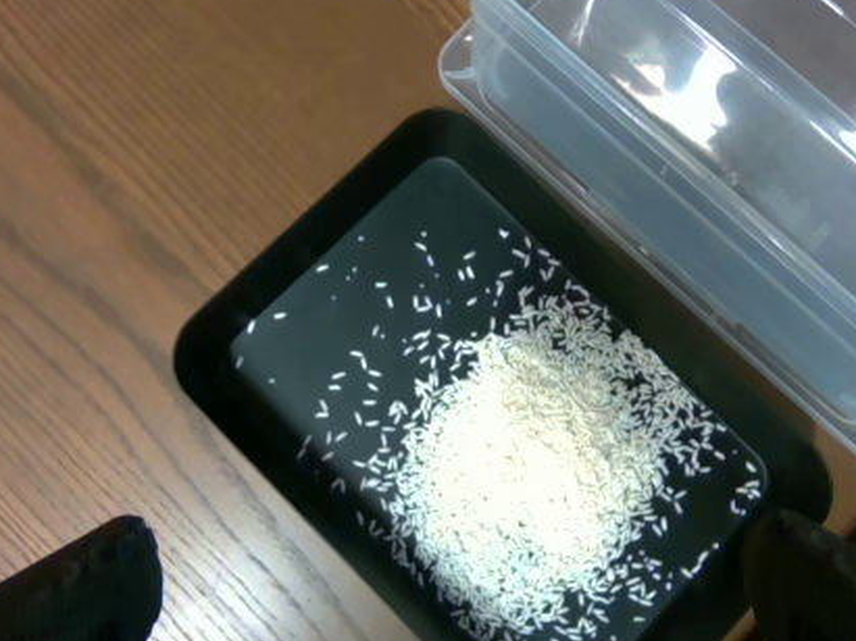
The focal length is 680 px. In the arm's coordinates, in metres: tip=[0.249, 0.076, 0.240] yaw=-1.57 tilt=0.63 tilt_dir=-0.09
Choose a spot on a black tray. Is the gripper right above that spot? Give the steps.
Black tray: at (250, 392)
Where the gripper would land: (415, 462)
Error right in the image: about -0.082 m
Error up in the image: about 0.033 m
Image right, in the arm's axes = (cos(yaw), sin(yaw)) = (cos(-1.57), sin(-1.57)) = (0.001, -1.000)
Image up, in the arm's axes = (-sin(yaw), cos(yaw)) = (1.000, 0.001)
Move = error right * image right + error up * image up = -0.082 * (0.001, -1.000) + 0.033 * (1.000, 0.001) = (0.033, 0.082) m
Goal = tip + move = (0.249, 0.076) + (0.033, 0.082) = (0.282, 0.158) m
Distance to move = sqrt(0.033^2 + 0.082^2) = 0.088 m
Lined up (within 0.02 m)? 0.088 >= 0.02, so no
